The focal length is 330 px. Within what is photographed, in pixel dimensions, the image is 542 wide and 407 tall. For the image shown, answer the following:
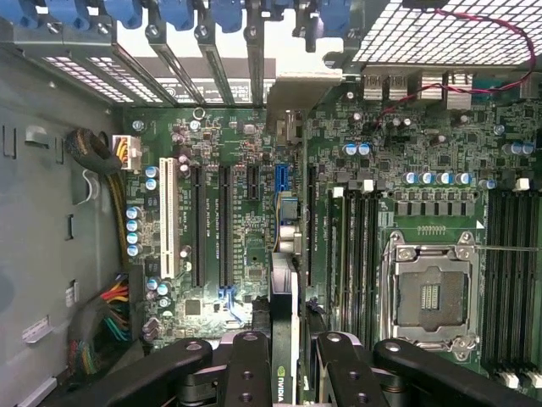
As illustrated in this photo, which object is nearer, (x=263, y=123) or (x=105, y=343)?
(x=105, y=343)

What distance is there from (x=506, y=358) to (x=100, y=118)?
0.349 meters

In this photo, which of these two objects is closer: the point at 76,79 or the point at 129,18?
the point at 129,18

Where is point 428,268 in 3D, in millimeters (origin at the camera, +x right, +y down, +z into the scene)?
(120, 46, 252)

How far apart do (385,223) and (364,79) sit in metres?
0.105

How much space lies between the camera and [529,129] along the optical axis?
0.827 ft

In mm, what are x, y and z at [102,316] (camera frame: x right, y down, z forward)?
(-101, 66, 199)

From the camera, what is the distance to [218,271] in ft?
0.822

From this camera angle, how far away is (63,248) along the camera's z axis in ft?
0.603

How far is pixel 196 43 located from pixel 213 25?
0.044 feet

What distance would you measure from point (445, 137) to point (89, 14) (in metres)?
0.226

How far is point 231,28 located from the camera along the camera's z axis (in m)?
0.133

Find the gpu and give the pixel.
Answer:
(287, 254)

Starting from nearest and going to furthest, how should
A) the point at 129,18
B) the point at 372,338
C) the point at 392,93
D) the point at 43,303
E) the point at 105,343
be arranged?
the point at 129,18
the point at 43,303
the point at 105,343
the point at 392,93
the point at 372,338

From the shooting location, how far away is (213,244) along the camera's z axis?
0.249 m

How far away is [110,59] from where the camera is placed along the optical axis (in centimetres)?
15.4

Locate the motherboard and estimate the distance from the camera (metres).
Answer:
(228, 230), 0.249 metres

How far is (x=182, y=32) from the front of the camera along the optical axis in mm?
137

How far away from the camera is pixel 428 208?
0.809 feet
